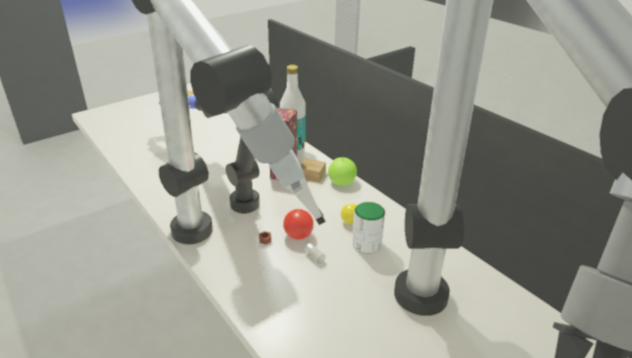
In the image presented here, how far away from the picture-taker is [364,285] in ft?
3.845

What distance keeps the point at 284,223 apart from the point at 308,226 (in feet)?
0.197

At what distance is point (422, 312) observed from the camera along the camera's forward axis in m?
1.092

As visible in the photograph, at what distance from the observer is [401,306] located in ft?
3.664

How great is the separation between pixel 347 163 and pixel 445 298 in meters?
0.510

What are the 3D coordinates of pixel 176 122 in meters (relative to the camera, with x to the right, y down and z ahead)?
(-0.305, -0.125, 1.103)

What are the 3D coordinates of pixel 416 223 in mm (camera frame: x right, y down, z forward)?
(194, 85, 994)

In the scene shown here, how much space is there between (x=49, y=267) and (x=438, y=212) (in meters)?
2.125

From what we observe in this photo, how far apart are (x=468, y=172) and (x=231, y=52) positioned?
3.497ft

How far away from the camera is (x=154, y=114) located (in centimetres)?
188.5

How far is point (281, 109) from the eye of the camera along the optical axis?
57.58 inches

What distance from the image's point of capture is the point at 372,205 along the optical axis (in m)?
1.244

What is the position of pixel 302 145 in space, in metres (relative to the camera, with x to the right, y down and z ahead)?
(-0.043, -0.105, 1.596)

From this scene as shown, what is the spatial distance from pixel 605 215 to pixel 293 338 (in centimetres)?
83.7

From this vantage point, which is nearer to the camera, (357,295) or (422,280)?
(422,280)

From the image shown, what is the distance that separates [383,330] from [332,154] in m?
1.186

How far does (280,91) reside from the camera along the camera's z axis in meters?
2.348

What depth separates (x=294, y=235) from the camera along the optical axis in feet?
4.156

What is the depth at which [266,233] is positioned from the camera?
1298mm
